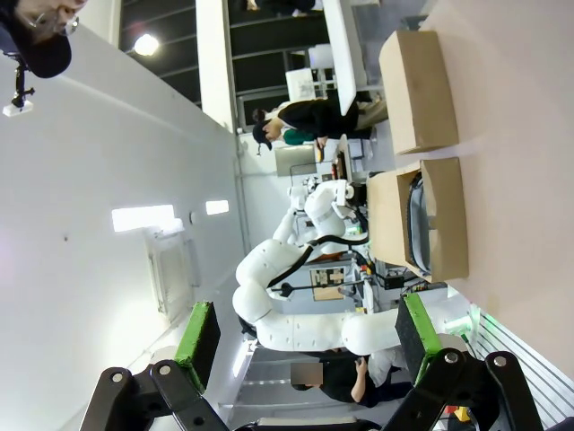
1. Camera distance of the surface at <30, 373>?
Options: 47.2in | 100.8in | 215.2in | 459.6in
47.2in
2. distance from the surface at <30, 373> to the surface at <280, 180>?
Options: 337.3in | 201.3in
201.3in
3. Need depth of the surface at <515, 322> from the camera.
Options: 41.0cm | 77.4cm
41.0cm
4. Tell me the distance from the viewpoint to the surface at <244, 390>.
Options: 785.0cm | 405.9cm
405.9cm
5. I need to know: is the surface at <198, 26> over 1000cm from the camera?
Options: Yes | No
No
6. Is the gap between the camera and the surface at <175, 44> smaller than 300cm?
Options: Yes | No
No
